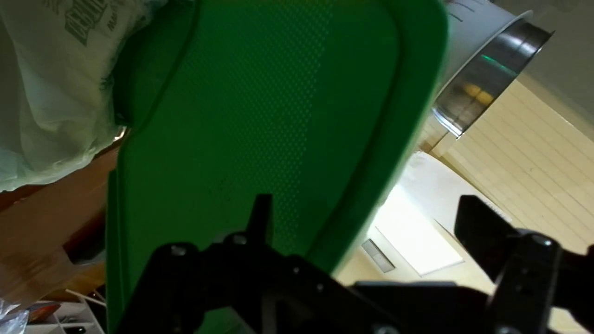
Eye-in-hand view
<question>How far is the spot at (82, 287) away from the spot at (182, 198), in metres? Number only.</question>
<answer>3.072</answer>
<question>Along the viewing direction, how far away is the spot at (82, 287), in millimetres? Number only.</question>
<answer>2668</answer>
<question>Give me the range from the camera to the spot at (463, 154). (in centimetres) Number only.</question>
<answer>214.0</answer>
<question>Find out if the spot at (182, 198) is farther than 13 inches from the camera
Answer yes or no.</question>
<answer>no</answer>
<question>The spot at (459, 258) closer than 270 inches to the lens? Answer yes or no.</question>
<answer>yes</answer>
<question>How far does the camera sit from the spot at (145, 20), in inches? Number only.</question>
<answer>8.4</answer>
